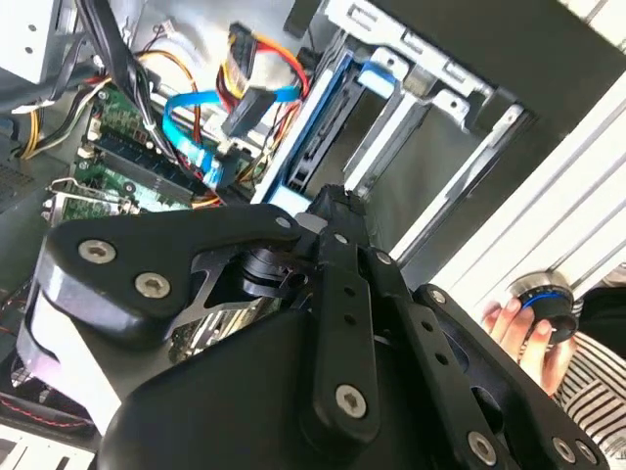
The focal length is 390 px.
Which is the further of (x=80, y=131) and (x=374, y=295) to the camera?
(x=80, y=131)

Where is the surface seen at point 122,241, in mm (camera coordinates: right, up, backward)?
(-37, -2, -76)

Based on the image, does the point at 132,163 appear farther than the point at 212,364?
Yes

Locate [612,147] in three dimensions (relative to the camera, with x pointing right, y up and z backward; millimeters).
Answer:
(274, 78, -349)

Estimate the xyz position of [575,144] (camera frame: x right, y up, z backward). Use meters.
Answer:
(0.240, 0.081, -0.348)

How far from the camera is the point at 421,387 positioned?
7.7 centimetres

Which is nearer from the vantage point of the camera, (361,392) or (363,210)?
(361,392)

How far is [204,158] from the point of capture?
170 millimetres

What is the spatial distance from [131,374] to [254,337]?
22 millimetres

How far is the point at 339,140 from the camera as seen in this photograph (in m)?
0.20

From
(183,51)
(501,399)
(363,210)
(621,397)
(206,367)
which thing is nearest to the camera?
(206,367)

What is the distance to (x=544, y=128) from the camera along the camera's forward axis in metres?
0.17

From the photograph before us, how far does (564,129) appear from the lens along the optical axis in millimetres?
168

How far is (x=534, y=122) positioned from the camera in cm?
16.8

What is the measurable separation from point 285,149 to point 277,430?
16.4 cm

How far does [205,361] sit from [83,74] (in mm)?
293

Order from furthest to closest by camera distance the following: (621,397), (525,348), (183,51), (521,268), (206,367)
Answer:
(621,397) > (521,268) > (525,348) > (183,51) > (206,367)

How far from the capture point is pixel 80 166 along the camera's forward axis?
352 mm

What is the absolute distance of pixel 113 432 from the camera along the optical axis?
0.05 m

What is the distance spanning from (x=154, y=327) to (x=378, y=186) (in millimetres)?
307

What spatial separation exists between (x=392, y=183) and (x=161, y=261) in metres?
0.27

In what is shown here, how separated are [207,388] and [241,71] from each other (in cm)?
17.0

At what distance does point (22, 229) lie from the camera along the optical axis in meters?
0.33
